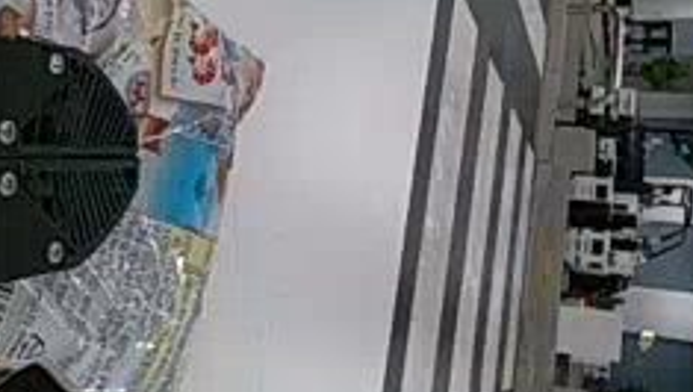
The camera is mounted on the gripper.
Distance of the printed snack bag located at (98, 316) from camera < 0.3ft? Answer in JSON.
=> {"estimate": false}
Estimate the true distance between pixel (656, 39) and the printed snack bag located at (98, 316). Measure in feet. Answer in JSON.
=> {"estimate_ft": 49.9}
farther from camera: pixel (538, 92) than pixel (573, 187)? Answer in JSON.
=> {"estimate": false}
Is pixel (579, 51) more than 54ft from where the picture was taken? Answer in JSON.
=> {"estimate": false}
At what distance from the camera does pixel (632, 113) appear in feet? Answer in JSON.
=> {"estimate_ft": 29.5}
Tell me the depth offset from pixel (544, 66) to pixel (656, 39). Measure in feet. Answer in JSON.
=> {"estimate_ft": 22.7}
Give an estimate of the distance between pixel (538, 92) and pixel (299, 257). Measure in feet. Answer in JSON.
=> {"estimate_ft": 20.8}
